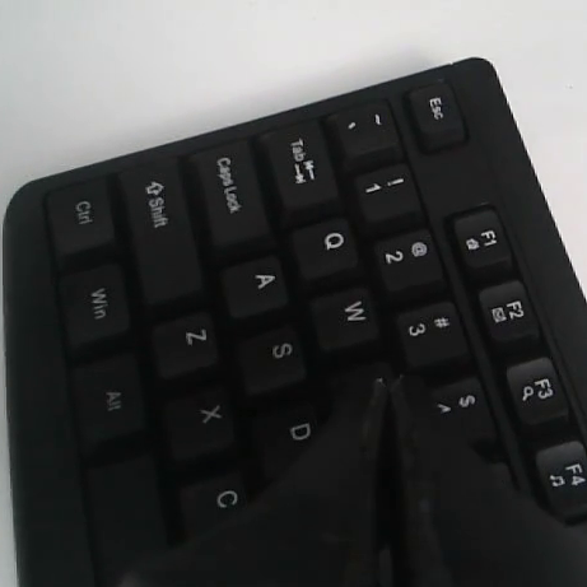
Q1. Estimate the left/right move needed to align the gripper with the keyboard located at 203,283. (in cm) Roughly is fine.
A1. Left by 4 centimeters.

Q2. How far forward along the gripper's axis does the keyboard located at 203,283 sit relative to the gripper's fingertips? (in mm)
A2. Approximately 46 millimeters.

